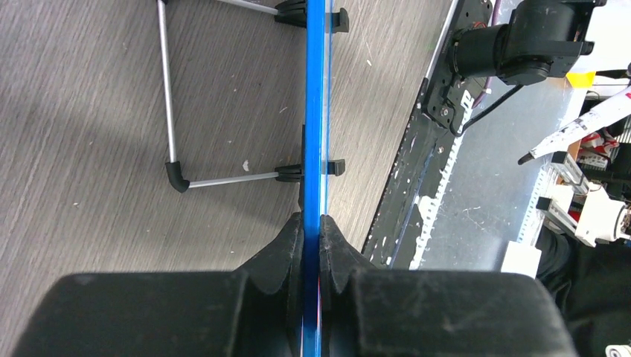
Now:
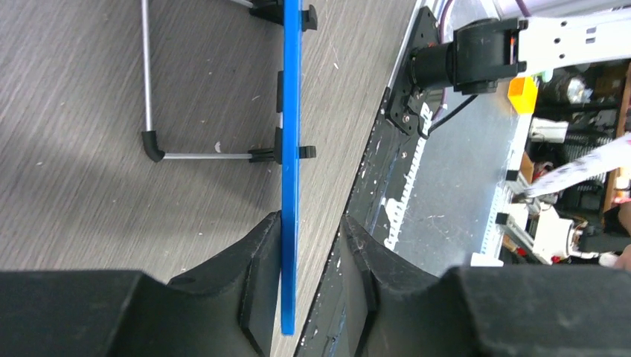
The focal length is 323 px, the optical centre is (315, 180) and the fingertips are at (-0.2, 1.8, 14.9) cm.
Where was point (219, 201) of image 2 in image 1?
[249, 222]
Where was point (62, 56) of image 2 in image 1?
[86, 94]
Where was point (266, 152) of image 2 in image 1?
[293, 168]
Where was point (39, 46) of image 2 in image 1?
[63, 87]
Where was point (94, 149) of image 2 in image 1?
[125, 183]
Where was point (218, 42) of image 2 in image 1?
[242, 56]
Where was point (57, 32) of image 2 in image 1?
[79, 70]
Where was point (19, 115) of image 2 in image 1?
[52, 160]
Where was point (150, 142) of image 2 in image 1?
[174, 174]
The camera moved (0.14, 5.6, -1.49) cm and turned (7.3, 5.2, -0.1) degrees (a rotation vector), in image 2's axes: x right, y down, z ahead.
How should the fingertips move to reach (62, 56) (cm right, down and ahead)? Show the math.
Same point in image 1: (86, 94)
Lens distortion: small
Without the rotation = (86, 94) rotated by (-7.3, -5.2, 0.1) degrees = (46, 132)
Parallax in y = 132 - 56 = 76 px
Pixels from centre = 132 - 180 = -48 px
Depth = (focal length * move down - pixels from centre * move ahead) / parallax = (323 * 5.6 - (-48) * (-1.49)) / 76 = (1808.8 - 71.52) / 76 = 1737.28 / 76 = 22.9 cm
Right of the camera: about -18.2 cm
Down from the camera: about -9.0 cm
Offset = (right, down, depth) - fingertips = (-18.2, -9.0, 22.9) - (-0.2, 1.8, 14.9) = (-18.0, -10.8, 8.0) cm
Is that point where the fingertips would close? no
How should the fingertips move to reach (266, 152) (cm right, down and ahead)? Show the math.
Same point in image 1: (293, 168)
Lens distortion: small
Without the rotation = (293, 168) rotated by (-7.3, -5.2, 0.1) degrees = (263, 209)
Parallax in y = 209 - 152 = 57 px
Pixels from centre = 209 - 180 = 29 px
Depth = (focal length * move down - pixels from centre * move ahead) / parallax = (323 * 5.6 - 29 * (-1.49)) / 57 = (1808.8 - (-43.21)) / 57 = 1852.01 / 57 = 32.5 cm
Right of the camera = (x - centre x) * depth / focal length = (266 - 315) * 32.5 / 323 = -4.9 cm
Down from the camera = (y - centre y) * depth / focal length = (152 - 180) * 32.5 / 323 = -2.8 cm
Offset = (right, down, depth) - fingertips = (-4.9, -2.8, 32.5) - (-0.2, 1.8, 14.9) = (-4.7, -4.6, 17.6) cm
Is that point where the fingertips would close? no
